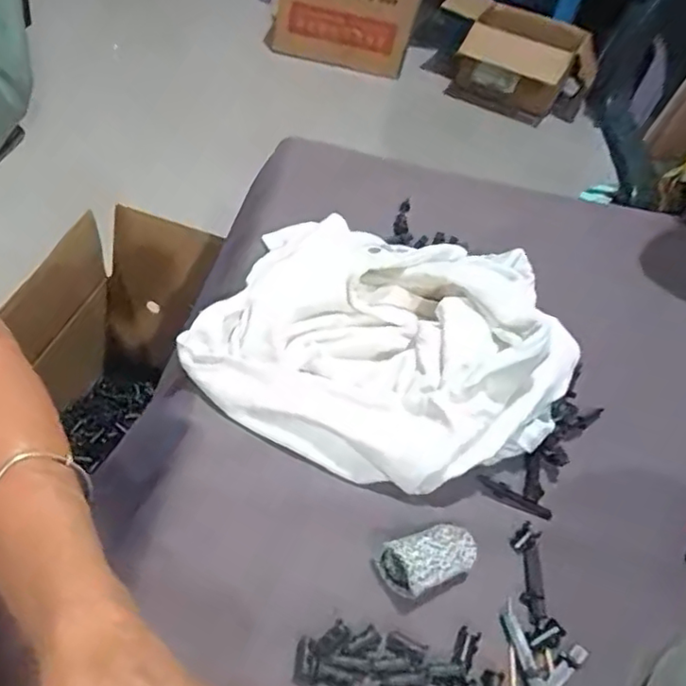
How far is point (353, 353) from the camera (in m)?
0.342
